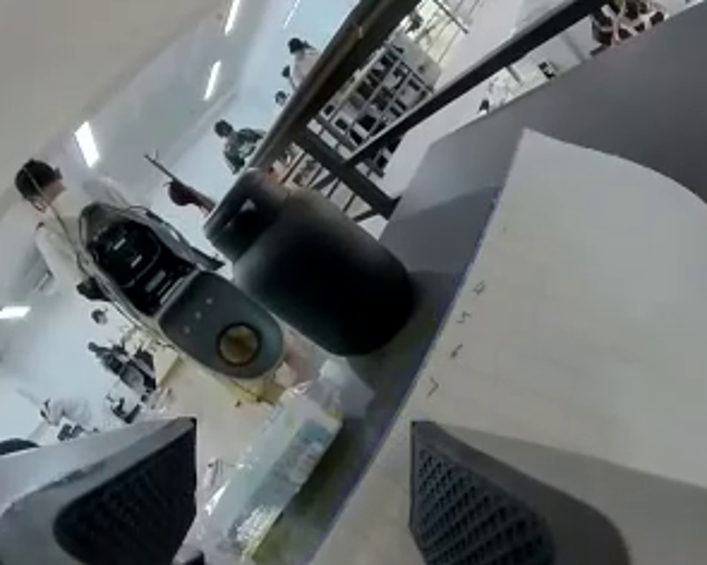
Operator: how far away is the bottle at <276, 465> from the camera in this shot
(1) 15 cm
(2) 29 cm
(3) 106 cm
(4) 56 cm
Robot: (2)
Operator: how far away is the point at <444, 41> from the camera in this shot
(1) 419 cm
(2) 207 cm
(3) 1714 cm
(4) 847 cm
Robot: (1)
Operator: how far away is the point at <411, 94> from the camera in this shot
(1) 402 cm
(2) 247 cm
(3) 655 cm
Robot: (1)
Operator: how far away is the point at <605, 39> from the camera in this shot
(1) 2448 cm
(2) 432 cm
(3) 1373 cm
(4) 770 cm
Robot: (2)
Operator: how far away is the point at <418, 22> from the camera in this shot
(1) 411 cm
(2) 232 cm
Robot: (1)
Operator: how far away is the point at <166, 25> from the camera in this shot
(1) 212 cm
(2) 115 cm
Robot: (1)
Operator: Which is nearer in depth, the point at <420, 240> or the point at <125, 480>?
(1) the point at <420, 240>
(2) the point at <125, 480>
Robot: (2)
